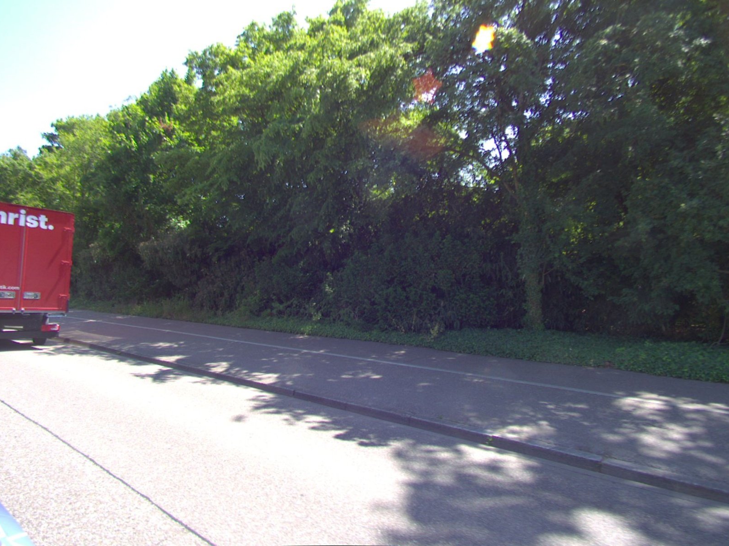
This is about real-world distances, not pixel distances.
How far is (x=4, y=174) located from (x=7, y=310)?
31.7 m

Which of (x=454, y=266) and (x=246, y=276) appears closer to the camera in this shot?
(x=454, y=266)

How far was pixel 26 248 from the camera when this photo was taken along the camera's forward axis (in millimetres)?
9848

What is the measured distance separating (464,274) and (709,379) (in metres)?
5.07

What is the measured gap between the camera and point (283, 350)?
10941 mm

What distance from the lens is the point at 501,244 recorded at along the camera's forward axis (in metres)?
12.3

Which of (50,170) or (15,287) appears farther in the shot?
(50,170)

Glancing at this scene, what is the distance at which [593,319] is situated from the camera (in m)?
12.1

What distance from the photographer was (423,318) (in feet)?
36.7

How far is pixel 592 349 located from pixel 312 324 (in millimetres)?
7019

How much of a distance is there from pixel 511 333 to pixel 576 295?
2.13 meters

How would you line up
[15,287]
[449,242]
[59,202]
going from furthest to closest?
[59,202]
[449,242]
[15,287]

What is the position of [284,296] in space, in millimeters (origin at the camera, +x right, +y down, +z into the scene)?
(-2549, 732, 14430)

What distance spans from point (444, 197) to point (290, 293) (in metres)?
5.71

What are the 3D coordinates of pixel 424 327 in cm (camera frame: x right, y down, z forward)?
(141, 126, 1084)

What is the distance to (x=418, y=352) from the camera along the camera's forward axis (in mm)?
10267

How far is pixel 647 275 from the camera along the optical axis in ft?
30.2

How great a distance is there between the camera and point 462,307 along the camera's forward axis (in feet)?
35.3

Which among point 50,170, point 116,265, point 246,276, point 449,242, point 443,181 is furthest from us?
point 50,170

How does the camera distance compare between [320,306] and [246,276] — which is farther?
[246,276]

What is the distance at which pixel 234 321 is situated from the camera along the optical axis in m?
15.5

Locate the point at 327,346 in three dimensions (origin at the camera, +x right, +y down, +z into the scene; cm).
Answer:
(-94, 180, 1150)

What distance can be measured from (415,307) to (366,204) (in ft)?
19.7
